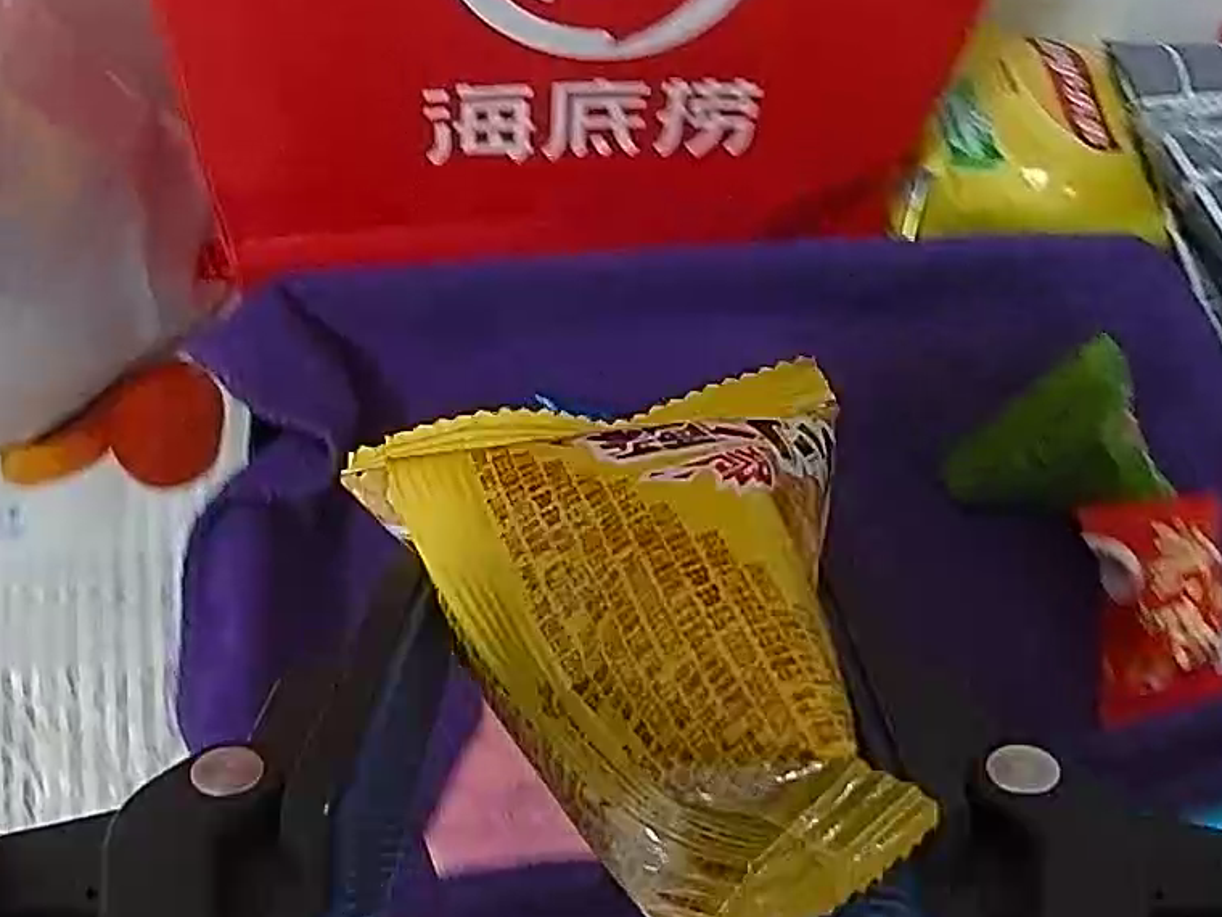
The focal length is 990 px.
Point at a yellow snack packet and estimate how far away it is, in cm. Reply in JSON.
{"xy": [656, 631], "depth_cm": 9.5}
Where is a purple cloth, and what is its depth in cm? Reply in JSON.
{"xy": [801, 325], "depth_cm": 33.9}
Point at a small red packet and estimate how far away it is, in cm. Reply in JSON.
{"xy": [1163, 607], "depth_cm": 26.2}
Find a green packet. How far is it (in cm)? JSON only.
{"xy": [1058, 446], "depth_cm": 28.3}
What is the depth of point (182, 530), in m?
0.280
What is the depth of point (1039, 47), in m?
0.399
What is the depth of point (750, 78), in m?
0.273
